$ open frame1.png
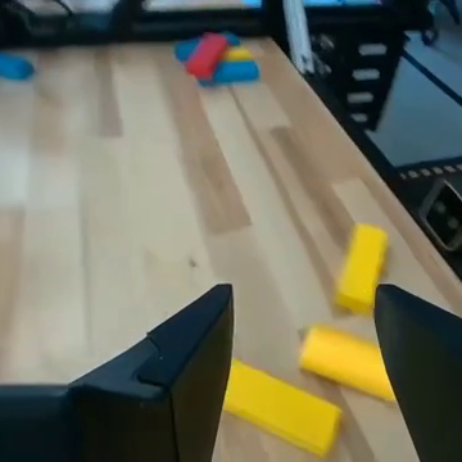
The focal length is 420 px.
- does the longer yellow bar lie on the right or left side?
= right
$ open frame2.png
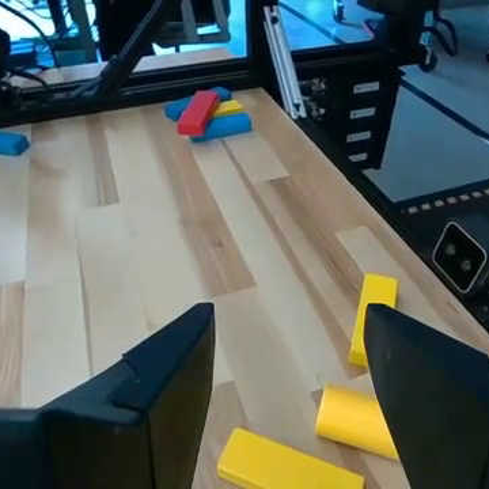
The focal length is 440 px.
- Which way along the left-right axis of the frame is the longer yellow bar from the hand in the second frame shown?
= right
